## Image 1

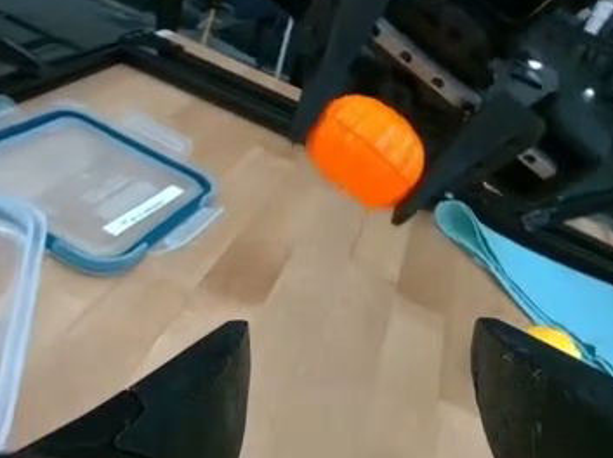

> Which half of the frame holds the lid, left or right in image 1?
Left
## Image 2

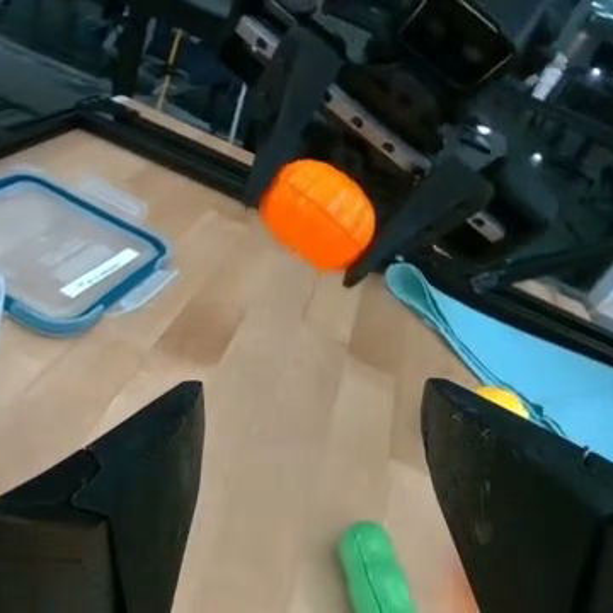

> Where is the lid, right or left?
Left
